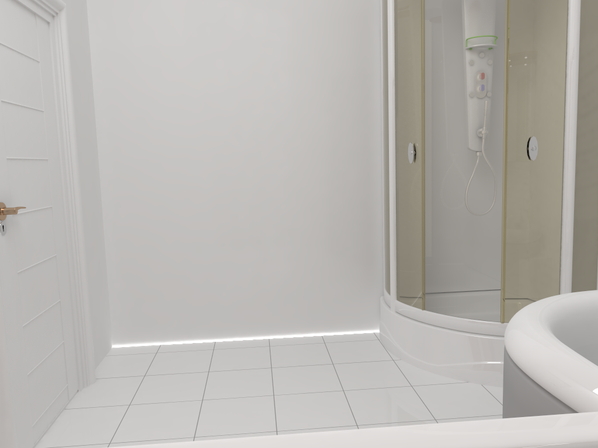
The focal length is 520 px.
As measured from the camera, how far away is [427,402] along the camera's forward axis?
2330 millimetres

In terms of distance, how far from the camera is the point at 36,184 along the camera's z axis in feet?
7.09

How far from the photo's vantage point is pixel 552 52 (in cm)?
228

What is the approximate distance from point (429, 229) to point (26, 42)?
2.36m

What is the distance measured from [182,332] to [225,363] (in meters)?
0.47

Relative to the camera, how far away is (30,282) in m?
2.06

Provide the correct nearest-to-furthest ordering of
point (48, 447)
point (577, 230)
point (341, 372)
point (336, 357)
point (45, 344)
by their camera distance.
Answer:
point (48, 447) < point (45, 344) < point (577, 230) < point (341, 372) < point (336, 357)

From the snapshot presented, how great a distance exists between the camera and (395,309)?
9.53 ft

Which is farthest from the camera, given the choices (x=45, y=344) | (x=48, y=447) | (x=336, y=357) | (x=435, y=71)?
(x=435, y=71)

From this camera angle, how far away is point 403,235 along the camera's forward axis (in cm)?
278

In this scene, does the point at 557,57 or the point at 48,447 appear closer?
the point at 48,447

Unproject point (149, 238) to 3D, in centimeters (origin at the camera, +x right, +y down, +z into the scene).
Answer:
(-90, 9, 312)

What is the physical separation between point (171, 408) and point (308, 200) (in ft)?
4.70

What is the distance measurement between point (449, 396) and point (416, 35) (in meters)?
1.74

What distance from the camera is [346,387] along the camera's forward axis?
8.22ft

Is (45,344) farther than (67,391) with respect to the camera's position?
No

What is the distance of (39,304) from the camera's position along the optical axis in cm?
214

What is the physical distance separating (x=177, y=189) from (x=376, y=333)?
1525 millimetres

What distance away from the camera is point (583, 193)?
7.78 feet

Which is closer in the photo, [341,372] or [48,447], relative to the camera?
[48,447]

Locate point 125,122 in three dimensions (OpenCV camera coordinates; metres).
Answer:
(-1.02, -0.59, 3.03)

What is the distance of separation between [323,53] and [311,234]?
1.08 m

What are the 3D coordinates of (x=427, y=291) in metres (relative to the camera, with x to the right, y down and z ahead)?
(0.82, 0.43, 3.28)
